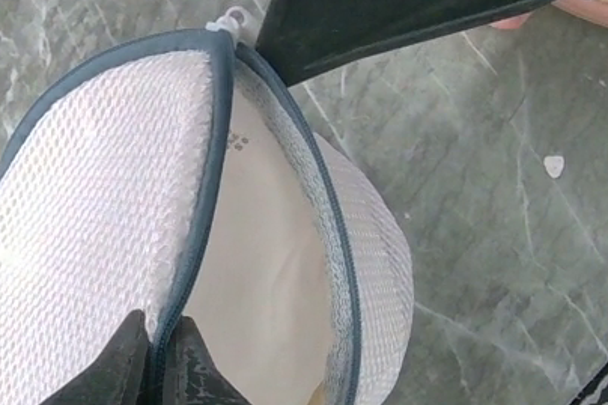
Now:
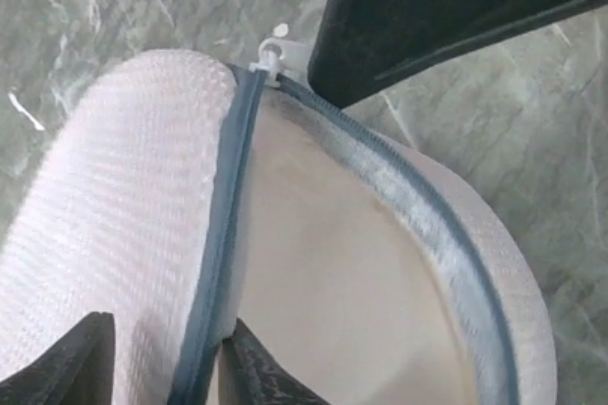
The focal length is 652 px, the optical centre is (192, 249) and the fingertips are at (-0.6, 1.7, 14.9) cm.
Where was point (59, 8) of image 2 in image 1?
[8, 42]
